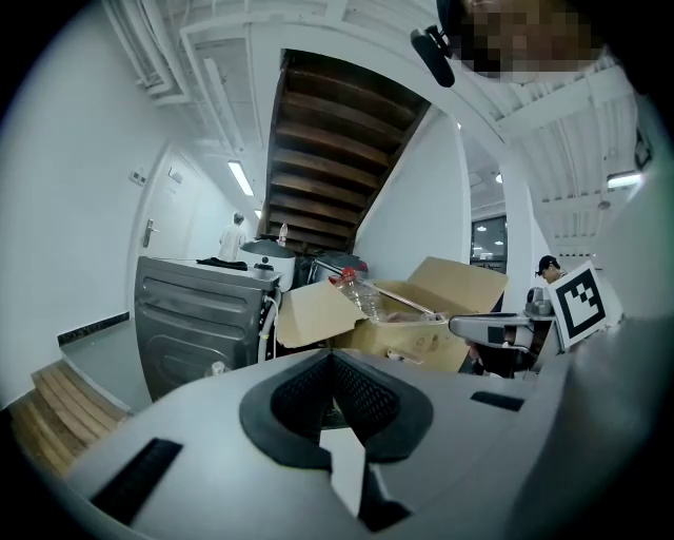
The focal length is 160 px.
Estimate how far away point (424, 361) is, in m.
0.460
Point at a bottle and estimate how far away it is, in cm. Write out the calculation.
Position in the image: (359, 293)
Opposite edges: (342, 275), (383, 313)
Span in the image = √((383 - 342)² + (313 - 275)²) = 56 px
Physical span ≈ 28.1 cm
Depth = focal length · physical span / span in the image = 160 · 28.1 / 56 = 80.3 cm
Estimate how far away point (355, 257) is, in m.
1.543
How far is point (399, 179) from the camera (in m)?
1.591
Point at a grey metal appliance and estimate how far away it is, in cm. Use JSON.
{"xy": [197, 313], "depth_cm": 40.7}
